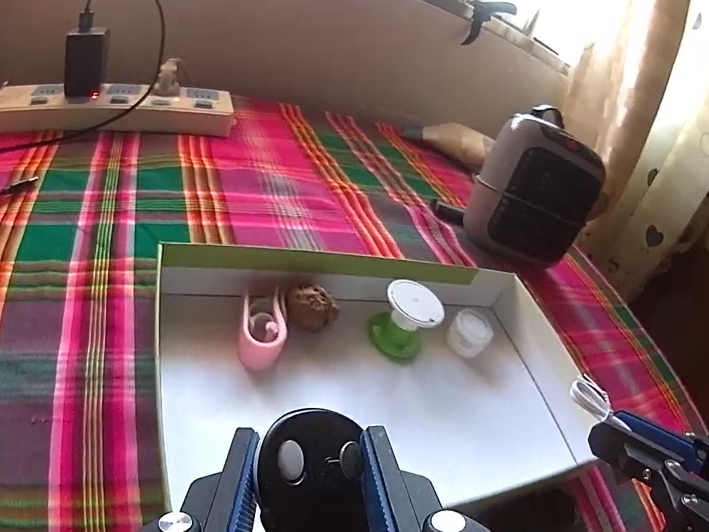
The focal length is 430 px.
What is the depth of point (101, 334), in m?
0.200
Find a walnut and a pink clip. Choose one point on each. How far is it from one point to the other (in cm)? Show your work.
Walnut: pixel (312, 306), depth ≈ 21.9 cm
Pink clip: pixel (263, 331), depth ≈ 21.5 cm
Difference in the image plane ≈ 2.8 cm
Depth difference = 21.9 − 21.5 = 0.4 cm
Straight-line distance = √(difference in the image plane² + depth difference²) = √(2.8² + 0.4²) = 2.8 cm
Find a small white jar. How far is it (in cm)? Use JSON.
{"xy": [470, 332], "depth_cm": 25.3}
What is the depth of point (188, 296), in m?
0.228
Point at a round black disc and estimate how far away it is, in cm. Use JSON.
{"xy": [309, 488], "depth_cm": 10.8}
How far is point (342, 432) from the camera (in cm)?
11.9
